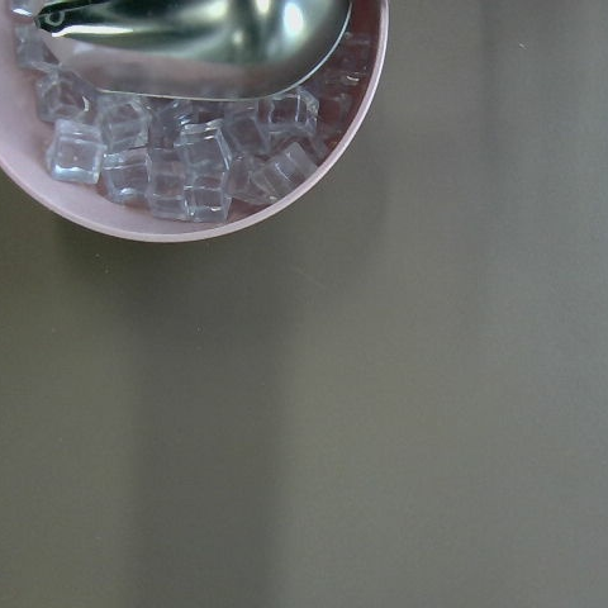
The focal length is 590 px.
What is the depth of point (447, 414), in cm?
36.2
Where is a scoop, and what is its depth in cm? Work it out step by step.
Location: (194, 50)
Opposite edges: (51, 50), (332, 50)
Apparent size = 332 − 51 = 281 px
Actual size ≈ 13.6 cm
Distance = focal length × actual size / apparent size = 590 × 13.6 / 281 = 28.6 cm
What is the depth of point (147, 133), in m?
0.306
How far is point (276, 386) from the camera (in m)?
0.364
